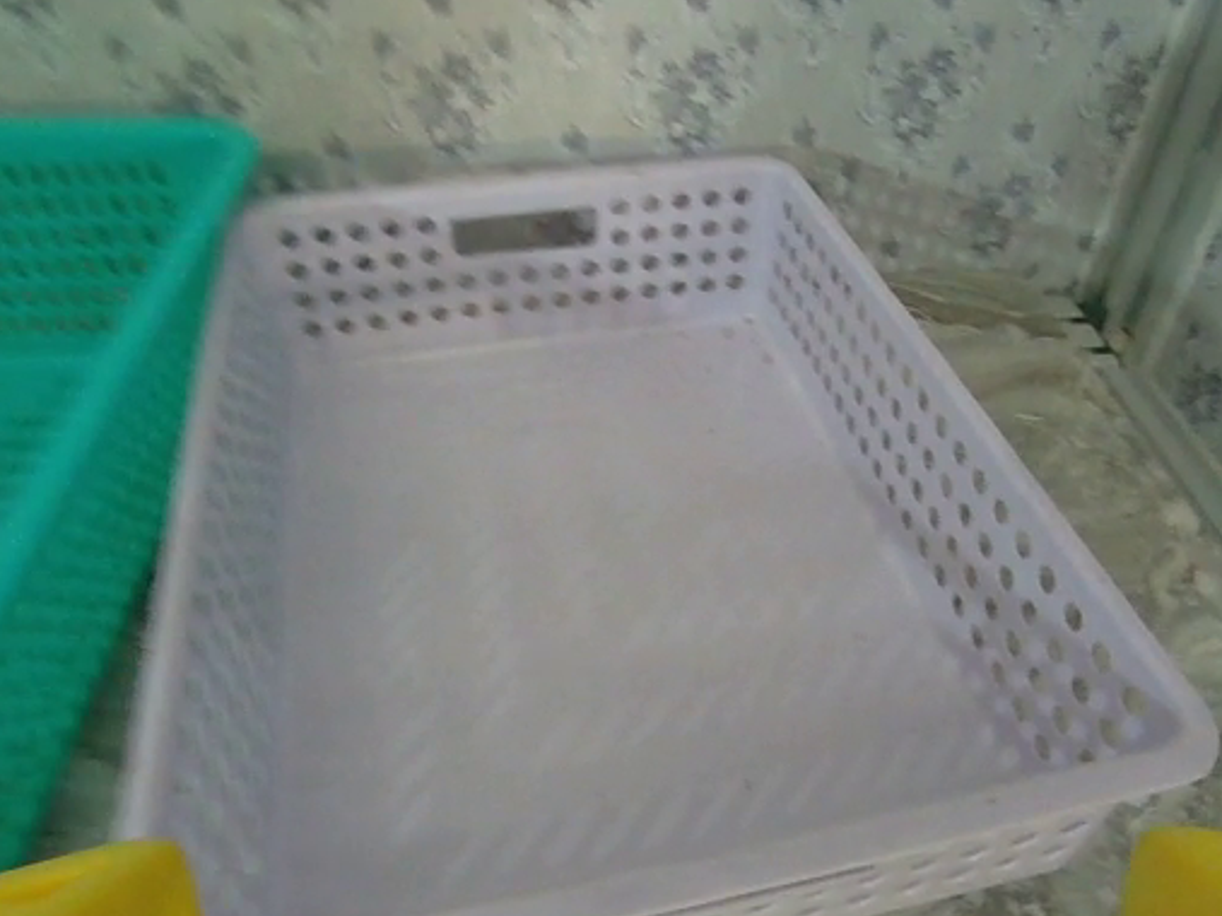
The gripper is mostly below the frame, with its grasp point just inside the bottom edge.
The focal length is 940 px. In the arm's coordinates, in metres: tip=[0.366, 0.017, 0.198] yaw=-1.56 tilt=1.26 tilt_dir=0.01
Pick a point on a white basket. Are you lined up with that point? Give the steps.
White basket: pixel (625, 618)
Going straight down, the gripper lands: below the image
Gap right in the image ≈ -0.009 m
Gap up in the image ≈ 0.187 m
Image right, in the arm's axes = (cos(yaw), sin(yaw)) = (cos(-1.56), sin(-1.56)) = (0.011, -1.000)
Image up, in the arm's axes = (-sin(yaw), cos(yaw)) = (1.000, 0.011)
Move = gap right * image right + gap up * image up = -0.009 * (0.011, -1.000) + 0.187 * (1.000, 0.011) = (0.187, 0.011) m
Target = tip + move = (0.366, 0.017) + (0.187, 0.011) = (0.553, 0.028) m
Distance to move = sqrt(0.187^2 + 0.011^2) = 0.187 m
Lined up (within 0.02 m)? 0.187 >= 0.02, so no
